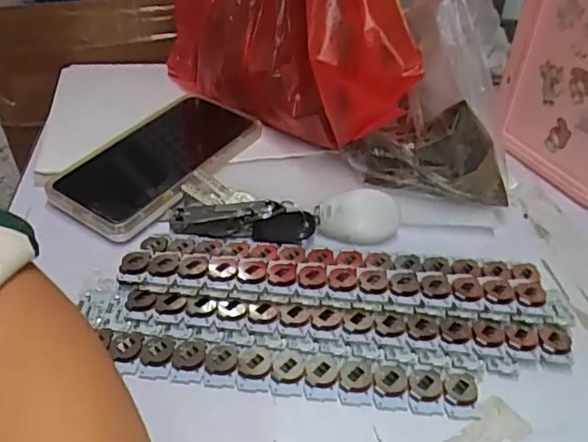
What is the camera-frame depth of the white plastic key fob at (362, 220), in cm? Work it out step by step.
Edge pixels: (316, 214), (399, 214)
Real size across the view ≈ 5.8 cm
Size in the image = 399 − 316 = 83 px
Focal length ≈ 580 px
Depth = focal length × real size ÷ size in the image = 580 × 5.8 ÷ 83 = 40.5 cm
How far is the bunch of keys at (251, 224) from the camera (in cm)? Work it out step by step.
Edge pixels: (171, 212), (316, 225)
Real size across the view ≈ 9.9 cm
Size in the image = √((316 − 171)² + (225 − 212)²) = 146 px
Depth = focal length × real size ÷ size in the image = 580 × 9.9 ÷ 146 = 39.3 cm
